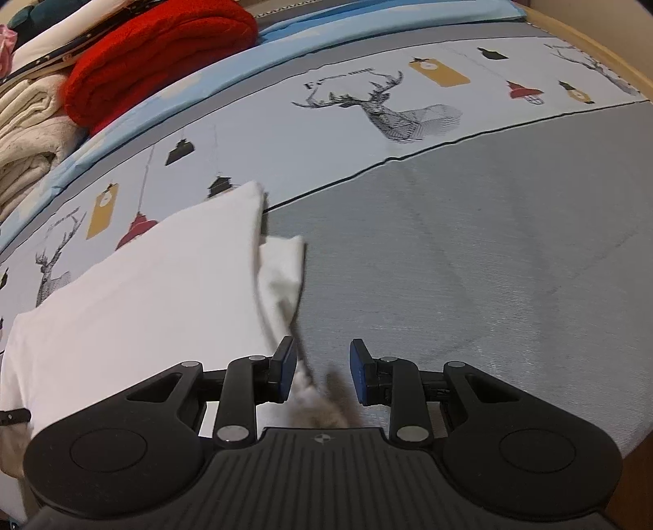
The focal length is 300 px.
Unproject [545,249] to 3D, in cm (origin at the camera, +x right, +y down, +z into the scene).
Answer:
(19.6, -2.1, 21.8)

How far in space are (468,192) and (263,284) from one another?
0.21 m

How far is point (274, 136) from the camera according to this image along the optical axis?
0.38 m

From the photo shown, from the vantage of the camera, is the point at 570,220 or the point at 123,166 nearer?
the point at 570,220

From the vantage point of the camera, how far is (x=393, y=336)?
21.6cm

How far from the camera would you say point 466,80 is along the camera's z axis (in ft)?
1.22

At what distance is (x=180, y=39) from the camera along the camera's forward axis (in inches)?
20.80

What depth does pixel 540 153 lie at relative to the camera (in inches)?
10.69

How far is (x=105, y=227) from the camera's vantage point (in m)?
0.39

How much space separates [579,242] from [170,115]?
729 millimetres

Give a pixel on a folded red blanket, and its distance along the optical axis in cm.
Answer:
[163, 53], 54.2 cm

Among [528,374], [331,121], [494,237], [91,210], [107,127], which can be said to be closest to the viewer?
[528,374]

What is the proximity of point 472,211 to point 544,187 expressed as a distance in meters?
0.10

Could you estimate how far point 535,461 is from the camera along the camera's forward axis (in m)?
0.04

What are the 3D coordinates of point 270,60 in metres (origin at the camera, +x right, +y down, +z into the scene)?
(-0.112, -0.454, 0.529)

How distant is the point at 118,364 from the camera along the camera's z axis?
25.2 cm

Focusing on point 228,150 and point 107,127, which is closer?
point 228,150

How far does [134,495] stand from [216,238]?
0.29 metres
